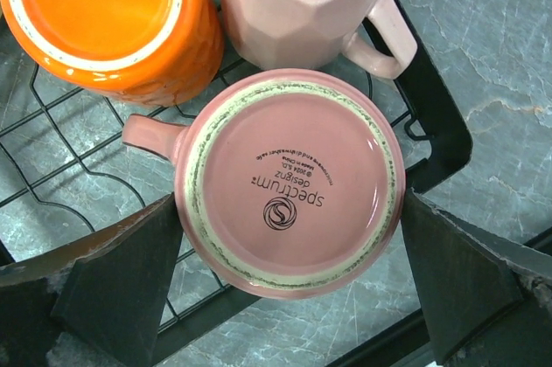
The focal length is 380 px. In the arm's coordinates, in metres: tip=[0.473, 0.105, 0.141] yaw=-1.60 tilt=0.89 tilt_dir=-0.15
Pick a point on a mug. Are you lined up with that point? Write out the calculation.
Mug: at (285, 157)
Where the gripper would land if lowered vertically: (291, 201)
Error right in the image ≈ -0.004 m
Error up in the image ≈ 0.018 m
Image right, in the arm's axes = (cos(yaw), sin(yaw)) = (cos(-1.60), sin(-1.60)) = (-0.029, -1.000)
Image up, in the arm's axes = (-sin(yaw), cos(yaw)) = (1.000, -0.029)
Move = error right × image right + error up × image up = -0.004 × (-0.029, -1.000) + 0.018 × (1.000, -0.029) = (0.018, 0.003) m
Goal = tip + move = (0.473, 0.105) + (0.018, 0.003) = (0.491, 0.108) m
Length of the move = √(0.018² + 0.003²) = 0.018 m
Lined up (within 0.02 m)? 0.018 < 0.02, so yes
